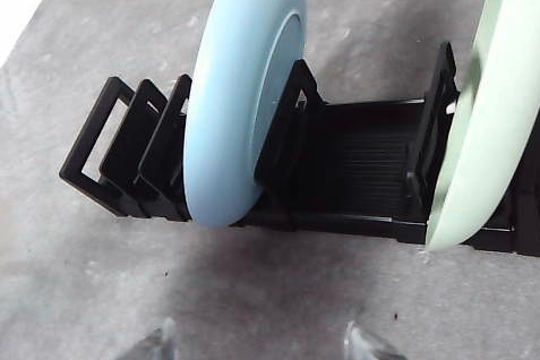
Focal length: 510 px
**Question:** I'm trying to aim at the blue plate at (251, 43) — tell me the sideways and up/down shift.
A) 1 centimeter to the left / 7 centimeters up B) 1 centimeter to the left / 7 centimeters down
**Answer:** A)

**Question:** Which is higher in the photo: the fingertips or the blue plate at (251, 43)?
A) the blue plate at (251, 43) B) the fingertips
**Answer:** A)

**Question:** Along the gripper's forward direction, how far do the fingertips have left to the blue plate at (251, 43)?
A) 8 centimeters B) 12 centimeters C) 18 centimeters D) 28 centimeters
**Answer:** C)

